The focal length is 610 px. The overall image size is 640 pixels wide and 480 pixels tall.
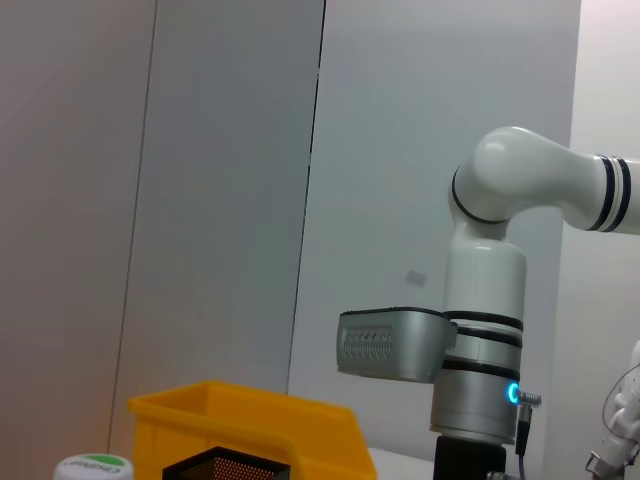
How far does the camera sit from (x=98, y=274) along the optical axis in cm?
61.1

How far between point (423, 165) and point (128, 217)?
0.49 m

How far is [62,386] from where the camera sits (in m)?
0.58

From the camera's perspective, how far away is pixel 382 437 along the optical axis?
0.94m

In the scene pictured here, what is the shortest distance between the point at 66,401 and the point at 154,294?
0.15 metres

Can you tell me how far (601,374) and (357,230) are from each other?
166.5 cm

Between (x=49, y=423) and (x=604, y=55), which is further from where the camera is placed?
(x=604, y=55)

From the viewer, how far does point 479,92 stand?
0.93 m

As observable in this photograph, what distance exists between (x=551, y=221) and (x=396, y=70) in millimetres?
336

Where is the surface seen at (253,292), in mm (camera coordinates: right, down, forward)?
(-87, 72, 882)

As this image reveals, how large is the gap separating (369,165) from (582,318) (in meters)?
1.60

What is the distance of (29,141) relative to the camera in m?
0.53

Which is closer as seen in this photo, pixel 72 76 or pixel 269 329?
pixel 72 76

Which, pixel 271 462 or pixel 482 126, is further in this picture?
pixel 482 126

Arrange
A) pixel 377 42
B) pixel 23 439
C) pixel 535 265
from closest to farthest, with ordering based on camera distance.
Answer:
pixel 23 439
pixel 535 265
pixel 377 42

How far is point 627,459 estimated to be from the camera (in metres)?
1.84

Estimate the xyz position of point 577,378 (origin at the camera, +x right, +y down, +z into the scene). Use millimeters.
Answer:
(958, 493, 2232)

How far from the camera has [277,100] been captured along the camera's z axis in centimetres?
90.5

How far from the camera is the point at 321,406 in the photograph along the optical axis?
649mm

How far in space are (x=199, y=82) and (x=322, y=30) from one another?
1.191ft

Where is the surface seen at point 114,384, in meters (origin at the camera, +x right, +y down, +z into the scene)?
(-0.209, 0.149, 0.644)

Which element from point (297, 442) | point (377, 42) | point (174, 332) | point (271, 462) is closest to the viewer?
point (271, 462)

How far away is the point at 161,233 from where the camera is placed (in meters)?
0.69
